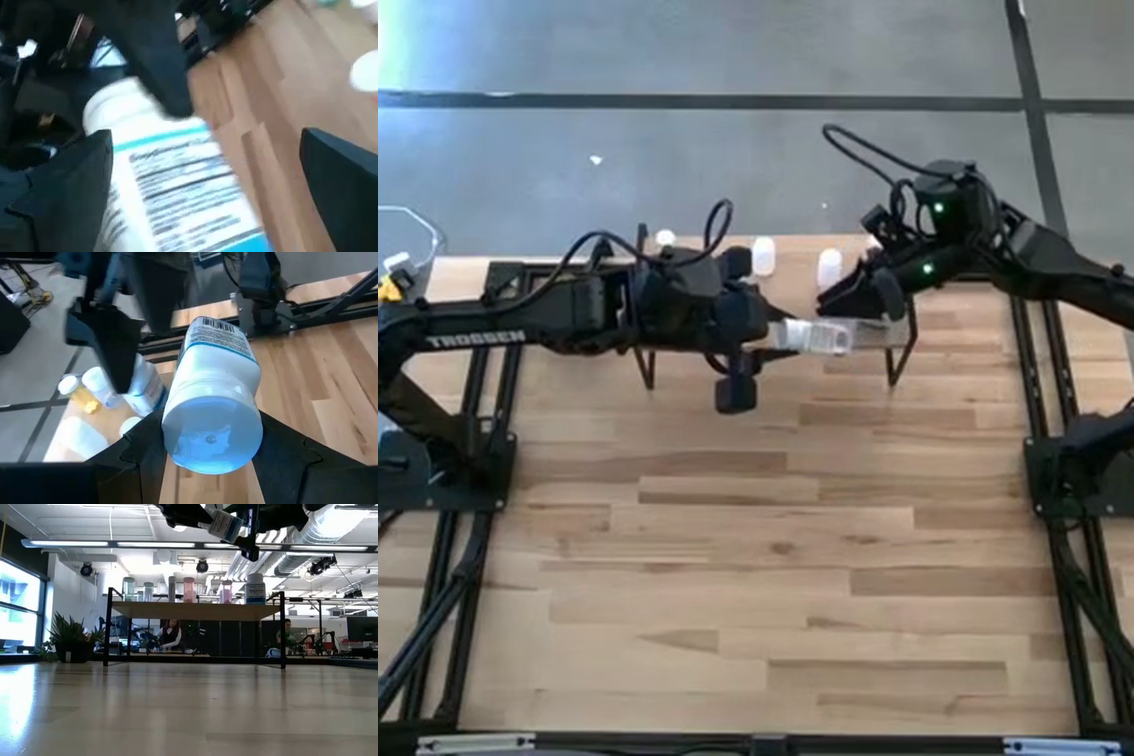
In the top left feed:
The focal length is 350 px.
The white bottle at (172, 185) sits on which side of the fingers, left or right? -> left
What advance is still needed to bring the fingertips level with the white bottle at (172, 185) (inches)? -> around 0.2in
